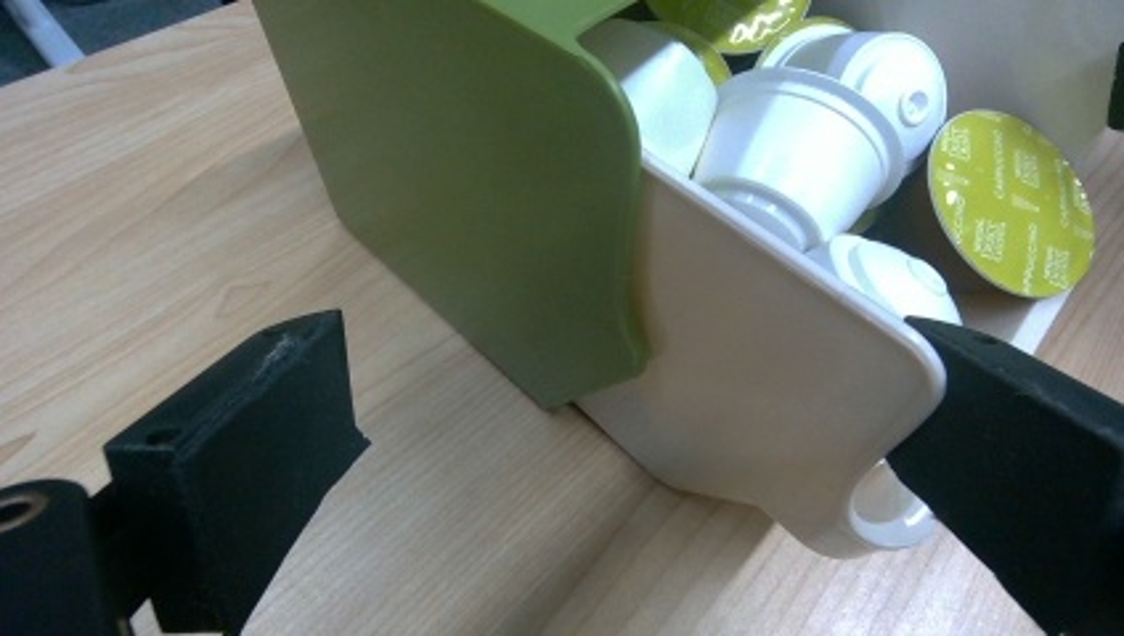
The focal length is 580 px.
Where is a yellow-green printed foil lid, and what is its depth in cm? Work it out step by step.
Pixel: (1006, 184)
Edges: (955, 121), (1067, 288)
Span in pixels = √((1067 − 955)² + (288 − 121)²) = 201 px
Physical span ≈ 5.2 cm
Distance = focal length × physical span / span in pixels = 580 × 5.2 / 201 = 15.0 cm
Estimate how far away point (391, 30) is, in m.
0.12
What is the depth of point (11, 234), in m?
0.23
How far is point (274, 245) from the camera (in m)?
0.23
